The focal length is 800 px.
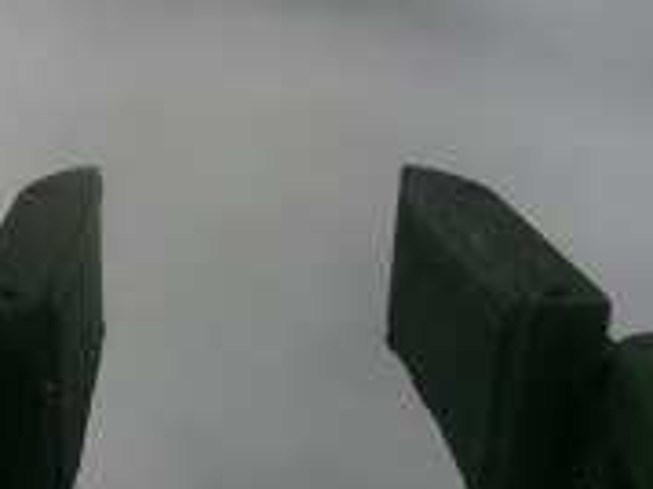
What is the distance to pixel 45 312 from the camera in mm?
70

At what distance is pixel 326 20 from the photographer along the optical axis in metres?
0.219

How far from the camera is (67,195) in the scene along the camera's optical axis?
0.295 ft

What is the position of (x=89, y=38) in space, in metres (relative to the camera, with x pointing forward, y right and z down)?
(0.217, -0.068, -0.059)

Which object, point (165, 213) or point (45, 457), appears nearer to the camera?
point (45, 457)

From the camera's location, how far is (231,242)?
18.2 centimetres

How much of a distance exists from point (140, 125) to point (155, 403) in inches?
2.94

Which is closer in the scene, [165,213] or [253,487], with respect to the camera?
[253,487]

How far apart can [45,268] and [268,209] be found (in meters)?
0.114

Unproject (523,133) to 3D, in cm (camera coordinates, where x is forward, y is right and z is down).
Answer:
(19.8, 4.5, -2.7)

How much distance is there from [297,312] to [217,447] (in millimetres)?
33

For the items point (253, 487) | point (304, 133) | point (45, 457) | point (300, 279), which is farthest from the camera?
point (304, 133)

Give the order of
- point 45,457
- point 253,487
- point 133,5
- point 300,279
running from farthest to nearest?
point 133,5 → point 300,279 → point 253,487 → point 45,457

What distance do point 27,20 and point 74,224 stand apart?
6.49 inches

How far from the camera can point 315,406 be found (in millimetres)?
163

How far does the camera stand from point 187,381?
16.5 centimetres

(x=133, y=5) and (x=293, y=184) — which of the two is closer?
(x=293, y=184)

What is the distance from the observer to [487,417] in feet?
0.264

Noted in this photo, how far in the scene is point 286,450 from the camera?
15.8cm

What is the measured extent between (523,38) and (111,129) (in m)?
0.110

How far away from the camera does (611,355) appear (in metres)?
0.076

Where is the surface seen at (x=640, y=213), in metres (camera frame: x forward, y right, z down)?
(0.186, 0.066, -0.007)

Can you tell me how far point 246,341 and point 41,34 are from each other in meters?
0.115
